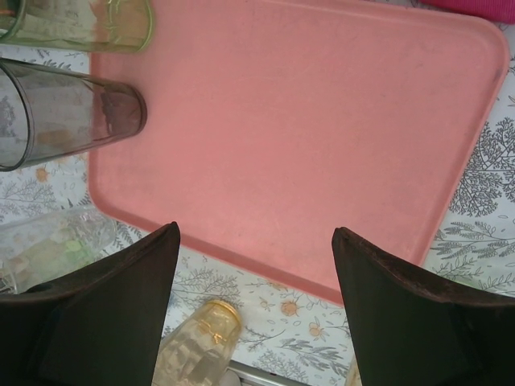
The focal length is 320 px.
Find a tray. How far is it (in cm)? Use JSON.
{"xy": [298, 145], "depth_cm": 30.1}
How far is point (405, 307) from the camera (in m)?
0.08
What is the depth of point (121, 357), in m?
0.09
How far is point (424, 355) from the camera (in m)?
0.07
